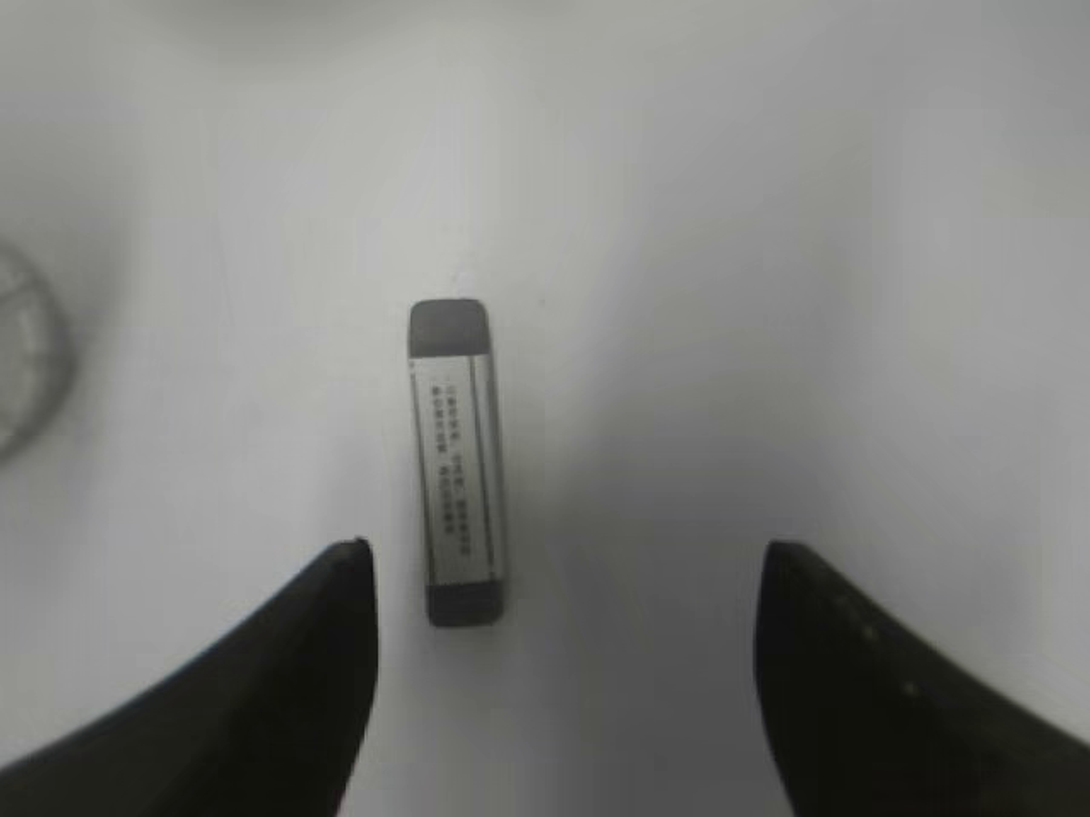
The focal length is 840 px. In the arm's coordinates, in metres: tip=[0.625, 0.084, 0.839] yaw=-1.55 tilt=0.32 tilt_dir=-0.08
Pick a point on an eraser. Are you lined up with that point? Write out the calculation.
Eraser: at (457, 463)
Where the gripper would land: (550, 534)
Error right in the picture ≈ -0.019 m
Error up in the picture ≈ 0.016 m
Picture right, in the arm's axes = (cos(yaw), sin(yaw)) = (cos(-1.55), sin(-1.55)) = (0.021, -1.000)
Picture up, in the arm's axes = (-sin(yaw), cos(yaw)) = (1.000, 0.021)
Move = error right × picture right + error up × picture up = -0.019 × (0.021, -1.000) + 0.016 × (1.000, 0.021) = (0.016, 0.019) m
Target = tip + move = (0.625, 0.084) + (0.016, 0.019) = (0.641, 0.103) m
Length of the move = √(0.016² + 0.019²) = 0.025 m
Lined up (within 0.02 m)? 0.025 ≥ 0.02, so no
